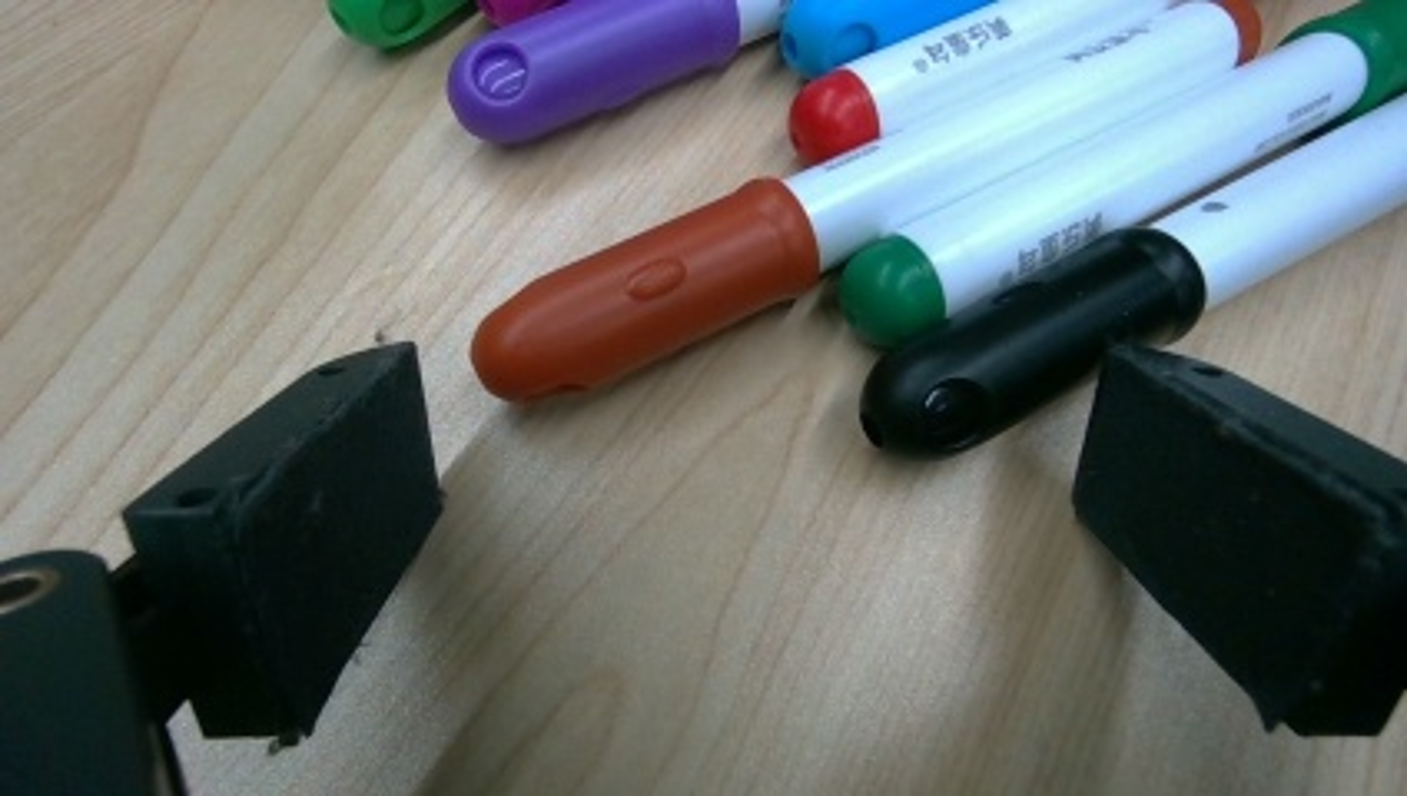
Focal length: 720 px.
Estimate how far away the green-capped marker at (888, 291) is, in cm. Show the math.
Actual size ≈ 1.3 cm
Endpoints: (844, 314), (933, 269)
Size in the image = √((933 − 844)² + (314 − 269)²) = 100 px
Distance from the camera = focal length × actual size ÷ size in the image = 720 × 1.3 ÷ 100 = 9.4 cm
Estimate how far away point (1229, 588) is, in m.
0.068
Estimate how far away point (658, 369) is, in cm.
10.4
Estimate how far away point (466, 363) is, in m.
0.105
